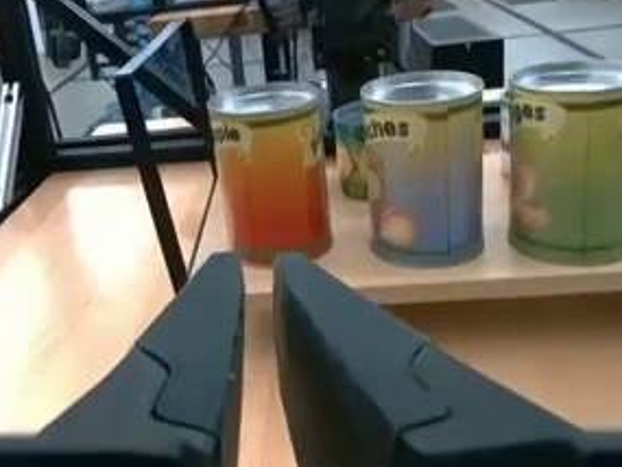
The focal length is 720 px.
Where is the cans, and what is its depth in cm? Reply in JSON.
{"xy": [422, 160], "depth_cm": 38.8}
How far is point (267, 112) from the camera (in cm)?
40.1
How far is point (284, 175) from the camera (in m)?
0.41
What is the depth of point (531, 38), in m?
3.16
